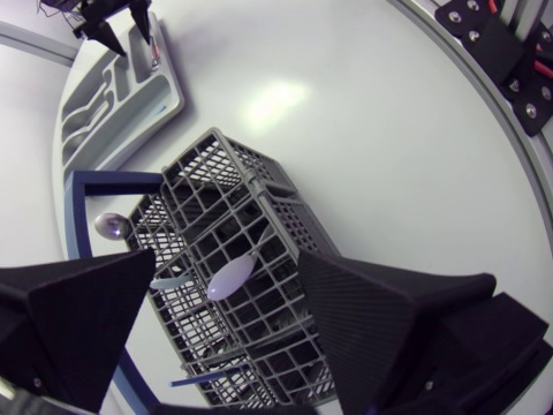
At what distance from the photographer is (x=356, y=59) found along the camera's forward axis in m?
0.258

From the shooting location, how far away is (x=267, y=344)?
0.172m

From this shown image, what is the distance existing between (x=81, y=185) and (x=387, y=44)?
330 mm

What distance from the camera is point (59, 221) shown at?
21.22 inches

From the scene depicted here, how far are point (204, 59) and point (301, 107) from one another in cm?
18.5

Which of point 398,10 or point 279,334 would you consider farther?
point 398,10

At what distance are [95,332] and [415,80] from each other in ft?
1.056

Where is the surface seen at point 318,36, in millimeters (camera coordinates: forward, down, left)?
(274, -210, -61)

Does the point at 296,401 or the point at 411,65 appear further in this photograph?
the point at 411,65

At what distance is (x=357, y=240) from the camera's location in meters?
0.261

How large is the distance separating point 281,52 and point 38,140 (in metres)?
0.856

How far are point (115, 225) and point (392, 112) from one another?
0.302 m

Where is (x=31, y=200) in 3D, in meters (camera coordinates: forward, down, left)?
(0.503, -0.006, 0.691)

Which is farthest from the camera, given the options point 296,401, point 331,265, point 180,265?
point 180,265

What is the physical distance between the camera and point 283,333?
165mm

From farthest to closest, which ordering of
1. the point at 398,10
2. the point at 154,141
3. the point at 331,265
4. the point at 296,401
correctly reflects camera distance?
the point at 154,141, the point at 398,10, the point at 296,401, the point at 331,265

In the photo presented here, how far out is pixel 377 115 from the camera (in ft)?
0.828

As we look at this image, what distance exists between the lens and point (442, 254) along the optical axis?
22.5 centimetres

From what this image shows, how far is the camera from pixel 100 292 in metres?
0.059

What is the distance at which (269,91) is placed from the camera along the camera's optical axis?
0.301m

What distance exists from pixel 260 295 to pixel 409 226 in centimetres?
16.6

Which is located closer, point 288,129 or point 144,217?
point 144,217

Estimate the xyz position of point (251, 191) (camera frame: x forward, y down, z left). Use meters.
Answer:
(0.173, -0.010, 0.016)
